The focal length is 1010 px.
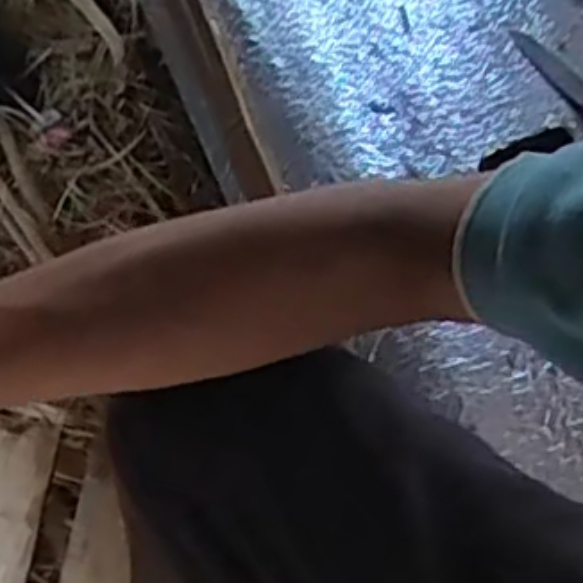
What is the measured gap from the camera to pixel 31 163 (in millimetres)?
1467

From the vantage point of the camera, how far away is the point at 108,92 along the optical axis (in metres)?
1.480

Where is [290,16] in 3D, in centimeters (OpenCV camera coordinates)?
(0.0, -22.6, 87.5)

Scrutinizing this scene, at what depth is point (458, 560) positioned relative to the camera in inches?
17.51

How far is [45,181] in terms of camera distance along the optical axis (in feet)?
4.747

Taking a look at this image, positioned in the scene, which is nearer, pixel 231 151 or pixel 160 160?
pixel 231 151

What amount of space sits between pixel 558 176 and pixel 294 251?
0.359ft

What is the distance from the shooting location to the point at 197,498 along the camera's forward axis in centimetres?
43.7

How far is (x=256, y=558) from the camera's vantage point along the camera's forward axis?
44.8 centimetres

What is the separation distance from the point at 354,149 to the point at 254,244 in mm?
420

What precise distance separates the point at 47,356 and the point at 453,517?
19.1 cm

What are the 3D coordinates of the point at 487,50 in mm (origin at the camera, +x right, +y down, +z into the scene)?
(161, -194, 850)

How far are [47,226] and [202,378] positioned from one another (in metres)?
1.037

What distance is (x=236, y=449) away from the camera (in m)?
0.426

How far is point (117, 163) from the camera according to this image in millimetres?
1423

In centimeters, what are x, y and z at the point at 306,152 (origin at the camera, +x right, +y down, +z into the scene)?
(1.2, -10.6, 80.5)

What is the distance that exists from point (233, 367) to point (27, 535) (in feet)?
1.749

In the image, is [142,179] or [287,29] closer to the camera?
[287,29]

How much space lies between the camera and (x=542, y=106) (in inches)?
32.18

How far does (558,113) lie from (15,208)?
86.3 centimetres
